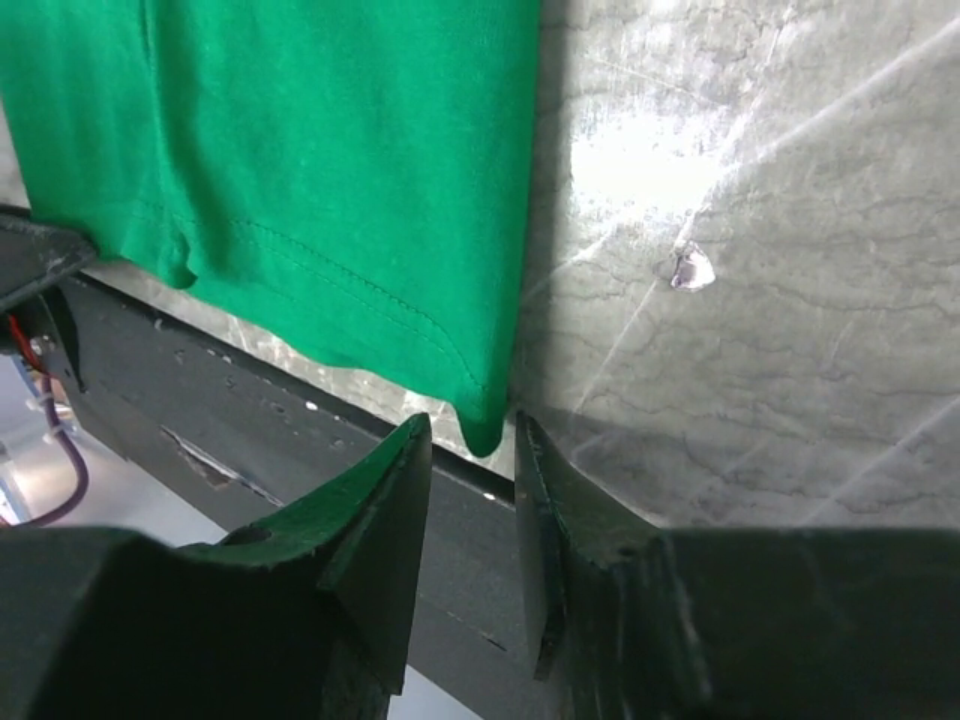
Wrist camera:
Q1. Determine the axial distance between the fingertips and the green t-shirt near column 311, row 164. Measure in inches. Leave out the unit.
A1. 2.2

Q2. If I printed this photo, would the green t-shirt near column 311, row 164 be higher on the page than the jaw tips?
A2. yes

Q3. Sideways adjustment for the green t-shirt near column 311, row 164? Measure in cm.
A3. 4.3 to the left

